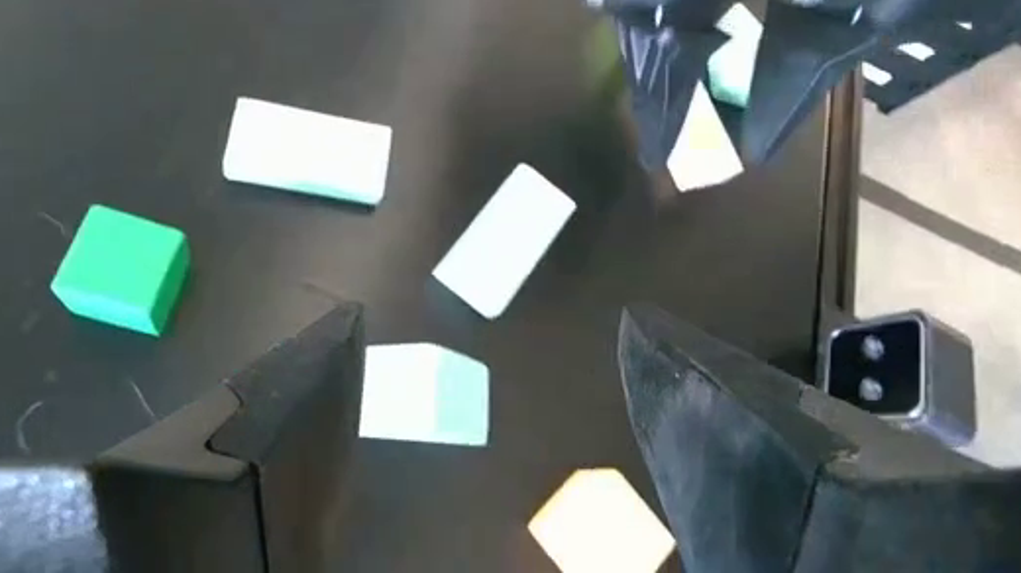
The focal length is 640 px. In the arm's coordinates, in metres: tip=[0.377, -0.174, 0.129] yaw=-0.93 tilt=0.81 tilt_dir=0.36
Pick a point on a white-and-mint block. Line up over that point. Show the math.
White-and-mint block: pixel (423, 397)
Going straight down, the gripper lands at: (381, 420)
Gap right in the picture ≈ 0.013 m
Gap up in the picture ≈ 0.008 m
Picture right, in the arm's axes = (cos(yaw), sin(yaw)) = (cos(-0.93), sin(-0.93)) = (0.598, -0.802)
Picture up, in the arm's axes = (-sin(yaw), cos(yaw)) = (0.802, 0.598)
Move = gap right × picture right + gap up × picture up = 0.013 × (0.598, -0.802) + 0.008 × (0.802, 0.598) = (0.014, -0.006) m
Target = tip + move = (0.377, -0.174) + (0.014, -0.006) = (0.391, -0.180) m
Distance to move = √(0.014² + (-0.006)²) = 0.015 m
Already lined up (within 0.02 m)? 0.015 < 0.02, so yes
